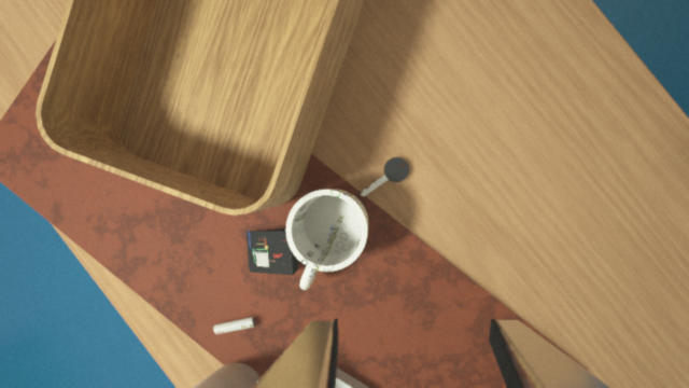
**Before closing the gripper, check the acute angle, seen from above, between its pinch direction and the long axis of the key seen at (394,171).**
44°

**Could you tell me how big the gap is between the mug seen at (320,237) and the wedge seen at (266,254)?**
0.4 cm

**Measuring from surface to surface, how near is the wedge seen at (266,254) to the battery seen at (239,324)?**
4.8 cm

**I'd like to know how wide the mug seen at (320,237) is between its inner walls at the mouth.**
6.6 cm

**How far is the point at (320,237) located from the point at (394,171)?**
10.5 cm

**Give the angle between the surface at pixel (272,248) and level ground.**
28°

